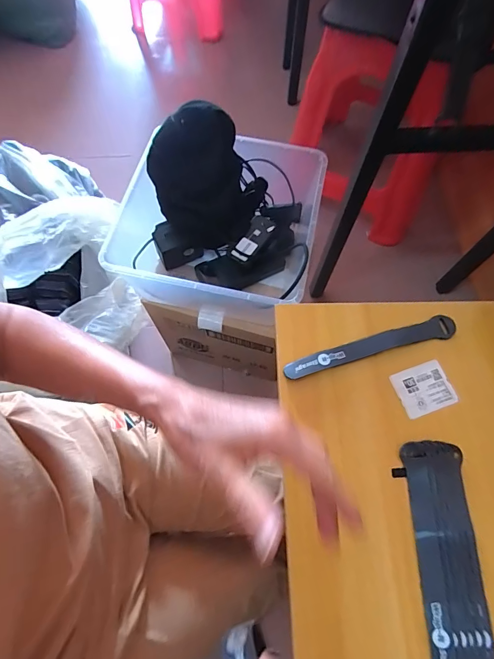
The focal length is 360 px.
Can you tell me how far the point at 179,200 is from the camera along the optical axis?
23.72 inches

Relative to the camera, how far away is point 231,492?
206 millimetres

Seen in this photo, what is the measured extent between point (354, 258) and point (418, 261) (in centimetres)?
18.5

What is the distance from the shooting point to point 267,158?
63.5 centimetres

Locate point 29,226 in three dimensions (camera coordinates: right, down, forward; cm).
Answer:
(-36.0, -17.0, 60.2)

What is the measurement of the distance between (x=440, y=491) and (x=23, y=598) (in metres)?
0.357

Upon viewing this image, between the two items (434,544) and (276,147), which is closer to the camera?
(434,544)

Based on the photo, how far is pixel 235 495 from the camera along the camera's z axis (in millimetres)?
204

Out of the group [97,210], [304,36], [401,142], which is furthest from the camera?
[304,36]

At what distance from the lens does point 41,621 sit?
27.4cm

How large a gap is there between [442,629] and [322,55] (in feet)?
2.987

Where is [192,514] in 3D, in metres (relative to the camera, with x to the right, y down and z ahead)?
(-0.070, 0.236, 0.464)

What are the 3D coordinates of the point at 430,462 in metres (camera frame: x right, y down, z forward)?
(0.179, 0.130, 0.354)

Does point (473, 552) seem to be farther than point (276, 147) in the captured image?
No

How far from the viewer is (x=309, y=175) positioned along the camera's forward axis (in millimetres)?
650

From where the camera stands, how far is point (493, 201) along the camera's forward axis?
0.911 m

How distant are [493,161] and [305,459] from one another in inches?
37.98

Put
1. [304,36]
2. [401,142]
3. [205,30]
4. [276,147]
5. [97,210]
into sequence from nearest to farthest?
[401,142] < [276,147] < [97,210] < [304,36] < [205,30]

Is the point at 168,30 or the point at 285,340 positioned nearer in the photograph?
the point at 285,340

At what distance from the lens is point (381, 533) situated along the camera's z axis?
1.108 feet

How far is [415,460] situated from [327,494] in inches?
7.12

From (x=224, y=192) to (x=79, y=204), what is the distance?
292 mm

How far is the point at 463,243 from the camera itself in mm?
1007
